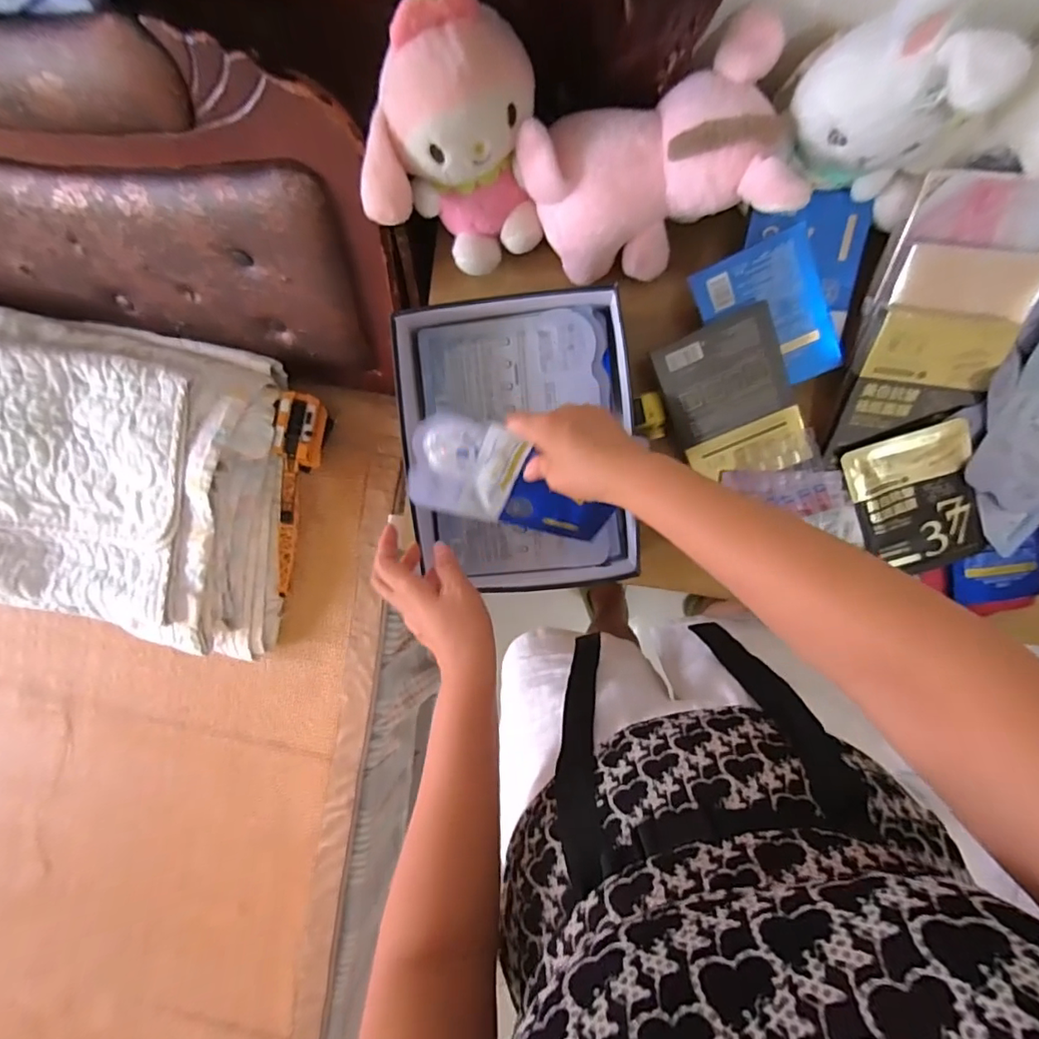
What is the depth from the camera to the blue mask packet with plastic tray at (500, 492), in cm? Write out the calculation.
Edge pixels: (410, 466), (615, 509)
Physical size across the view ≈ 19.8 cm
Apparent size = √((615 - 410)² + (509 - 466)²) = 209 px
Focal length ≈ 530 px
Depth = focal length × physical size / apparent size = 530 × 19.8 / 209 = 50.2 cm
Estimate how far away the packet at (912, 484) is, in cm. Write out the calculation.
Edge pixels: (901, 433), (943, 566)
Physical size across the view ≈ 15.5 cm
Apparent size = √((943 - 901)² + (566 - 433)²) = 139 px
Depth = focal length × physical size / apparent size = 530 × 15.5 / 139 = 59.1 cm
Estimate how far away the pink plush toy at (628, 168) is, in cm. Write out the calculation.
Edge pixels: (515, 168), (785, 37)
Physical size across the view ≈ 29.3 cm
Apparent size = √((785 - 515)² + (168 - 37)²) = 300 px
Depth = focal length × physical size / apparent size = 530 × 29.3 / 300 = 51.8 cm
